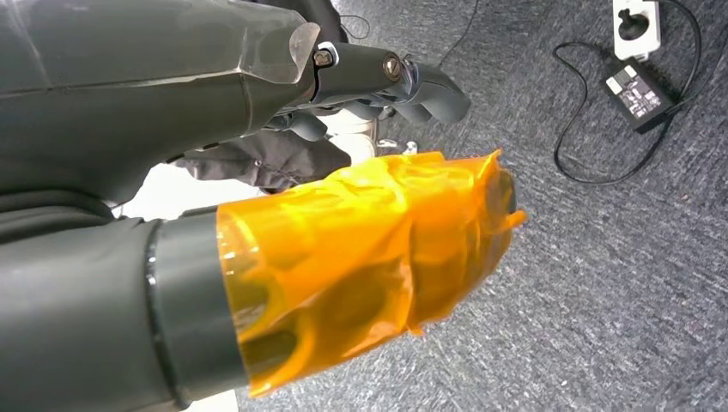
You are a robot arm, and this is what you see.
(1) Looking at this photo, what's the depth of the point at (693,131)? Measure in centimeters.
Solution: about 47.3cm
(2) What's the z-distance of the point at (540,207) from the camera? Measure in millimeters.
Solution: about 610mm
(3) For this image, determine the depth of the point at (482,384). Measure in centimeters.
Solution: about 62.2cm
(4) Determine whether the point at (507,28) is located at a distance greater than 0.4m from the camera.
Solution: yes
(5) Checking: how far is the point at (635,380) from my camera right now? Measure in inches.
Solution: about 18.4in
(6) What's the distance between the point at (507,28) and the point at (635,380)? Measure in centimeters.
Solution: about 63.7cm
